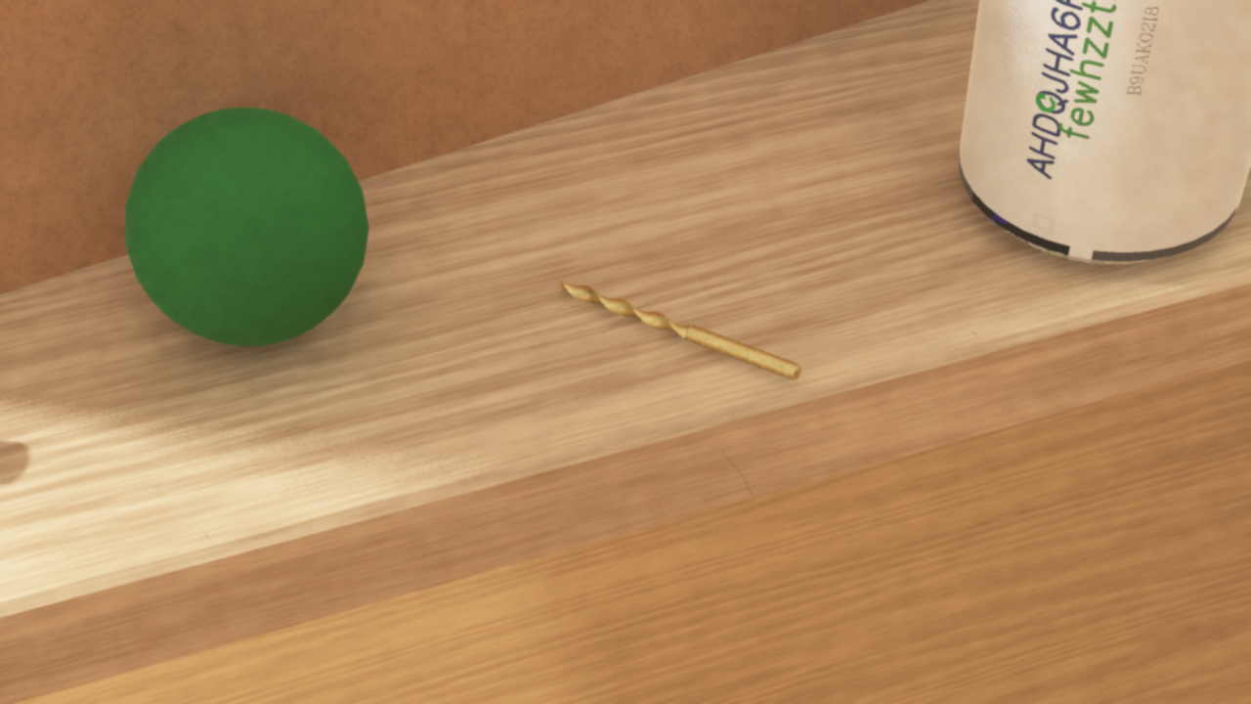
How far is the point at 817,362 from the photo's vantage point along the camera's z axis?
35.7cm

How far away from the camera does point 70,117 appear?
36.1cm

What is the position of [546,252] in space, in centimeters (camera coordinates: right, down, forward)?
(-1.8, -2.3, 38.5)

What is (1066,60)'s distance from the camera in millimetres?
339

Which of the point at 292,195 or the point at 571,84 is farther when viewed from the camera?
the point at 571,84

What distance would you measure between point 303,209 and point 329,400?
4.3 centimetres

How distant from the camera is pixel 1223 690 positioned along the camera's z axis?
1348 millimetres

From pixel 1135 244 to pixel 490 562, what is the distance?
156 mm

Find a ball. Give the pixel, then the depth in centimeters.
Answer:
(246, 226), 33.0 centimeters

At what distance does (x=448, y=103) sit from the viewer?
40.4cm

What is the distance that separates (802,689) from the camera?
1360 mm

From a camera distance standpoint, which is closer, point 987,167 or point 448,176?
point 987,167

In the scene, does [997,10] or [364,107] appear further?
[364,107]

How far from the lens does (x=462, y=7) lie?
0.389 meters

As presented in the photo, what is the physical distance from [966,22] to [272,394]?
215 mm

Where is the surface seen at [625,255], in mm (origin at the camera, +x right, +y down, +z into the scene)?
(0, -22, 384)

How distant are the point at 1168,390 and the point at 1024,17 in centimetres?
132.9

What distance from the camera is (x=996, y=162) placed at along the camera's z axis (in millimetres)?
370
